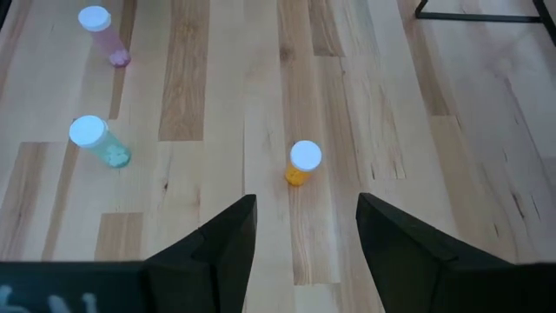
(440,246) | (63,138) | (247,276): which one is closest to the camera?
(440,246)

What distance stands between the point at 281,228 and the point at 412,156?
16.9cm

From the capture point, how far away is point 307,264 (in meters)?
0.265

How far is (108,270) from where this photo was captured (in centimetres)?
3.5

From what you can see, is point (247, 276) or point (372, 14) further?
point (372, 14)

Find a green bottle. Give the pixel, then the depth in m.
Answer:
(95,139), 0.225 m

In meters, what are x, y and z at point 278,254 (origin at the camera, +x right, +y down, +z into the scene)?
(-0.004, 0.091, 0.266)

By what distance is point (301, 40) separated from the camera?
360mm

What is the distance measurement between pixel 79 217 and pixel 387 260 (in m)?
0.284

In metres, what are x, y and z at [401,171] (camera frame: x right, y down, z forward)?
(0.131, 0.015, 0.309)

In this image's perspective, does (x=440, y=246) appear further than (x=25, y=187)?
No

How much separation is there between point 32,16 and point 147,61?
0.493 ft

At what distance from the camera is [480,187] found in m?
0.312

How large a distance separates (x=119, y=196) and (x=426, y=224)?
275 millimetres

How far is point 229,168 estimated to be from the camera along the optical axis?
29.1 cm

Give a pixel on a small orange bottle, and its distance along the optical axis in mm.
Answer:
(304, 162), 236 mm

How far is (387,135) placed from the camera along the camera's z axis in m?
0.323

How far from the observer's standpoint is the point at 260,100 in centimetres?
32.2

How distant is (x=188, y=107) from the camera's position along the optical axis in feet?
1.017
